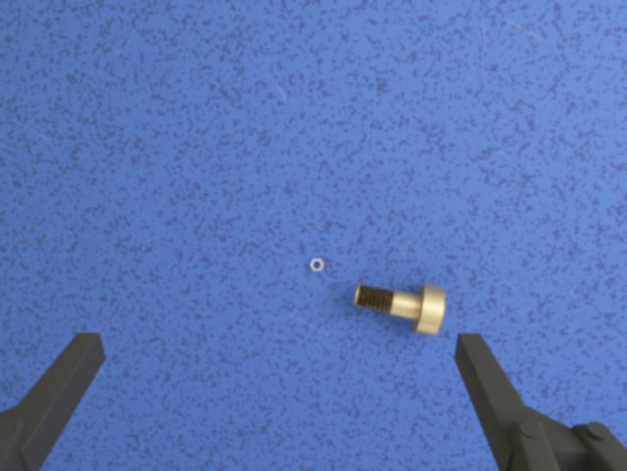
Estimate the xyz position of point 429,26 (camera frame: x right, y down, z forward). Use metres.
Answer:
(0.087, -0.156, 0.362)

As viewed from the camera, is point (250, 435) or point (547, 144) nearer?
point (547, 144)

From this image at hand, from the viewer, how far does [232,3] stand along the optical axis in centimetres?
37.1

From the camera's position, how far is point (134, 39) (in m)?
0.38

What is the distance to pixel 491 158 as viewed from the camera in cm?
36.9

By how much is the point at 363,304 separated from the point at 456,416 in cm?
12.6

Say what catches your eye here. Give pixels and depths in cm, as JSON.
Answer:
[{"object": "bolt", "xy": [407, 305], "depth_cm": 35.8}, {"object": "nut", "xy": [313, 267], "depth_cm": 38.4}]

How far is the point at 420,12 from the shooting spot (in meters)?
0.36

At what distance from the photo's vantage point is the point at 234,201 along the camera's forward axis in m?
0.39

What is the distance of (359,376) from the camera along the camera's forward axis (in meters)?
0.40

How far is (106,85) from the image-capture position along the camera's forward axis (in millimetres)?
386

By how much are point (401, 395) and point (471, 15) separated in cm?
30.0

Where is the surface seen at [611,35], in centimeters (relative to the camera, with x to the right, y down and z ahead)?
(21.8, -14.5, 35.2)

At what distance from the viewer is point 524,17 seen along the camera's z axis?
1.167 ft

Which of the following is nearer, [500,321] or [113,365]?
[500,321]

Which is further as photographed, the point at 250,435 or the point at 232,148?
the point at 250,435

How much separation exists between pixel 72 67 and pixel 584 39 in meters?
0.39

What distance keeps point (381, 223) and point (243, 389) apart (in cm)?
18.0
